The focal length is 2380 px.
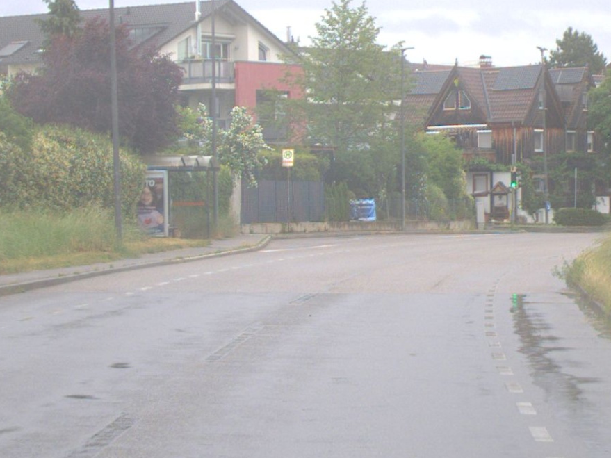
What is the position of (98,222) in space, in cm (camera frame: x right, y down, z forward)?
(-473, -15, 5447)

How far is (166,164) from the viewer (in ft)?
235

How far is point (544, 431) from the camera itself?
626 inches

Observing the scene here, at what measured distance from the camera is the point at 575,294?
38978 mm

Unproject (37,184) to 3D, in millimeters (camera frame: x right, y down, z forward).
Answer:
(-6560, -1077, 58576)

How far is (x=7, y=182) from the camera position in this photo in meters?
56.9

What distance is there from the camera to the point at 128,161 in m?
67.1

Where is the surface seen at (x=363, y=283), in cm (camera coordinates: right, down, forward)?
(102, 96, 4211)

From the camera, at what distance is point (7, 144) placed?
5684 cm

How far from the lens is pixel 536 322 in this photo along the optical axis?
2970cm

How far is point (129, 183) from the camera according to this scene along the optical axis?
2673 inches

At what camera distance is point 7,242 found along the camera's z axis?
145 ft
